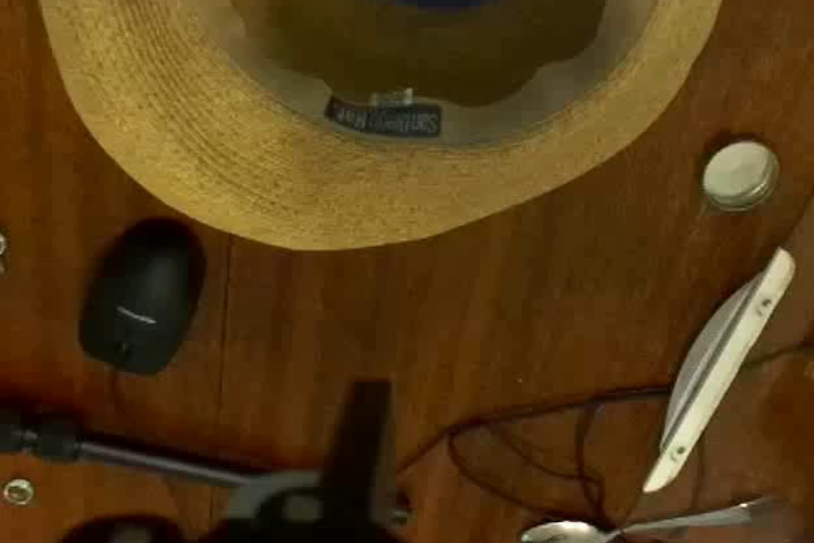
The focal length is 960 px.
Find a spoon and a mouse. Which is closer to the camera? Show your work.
Spoon: pixel (560, 539), depth ≈ 71.2 cm
Mouse: pixel (149, 281), depth ≈ 55.9 cm
Comparison: 55.9 < 71.2
Closer to the camera: mouse
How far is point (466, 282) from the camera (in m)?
0.592
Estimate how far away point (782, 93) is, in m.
0.537
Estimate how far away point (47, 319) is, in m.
0.595
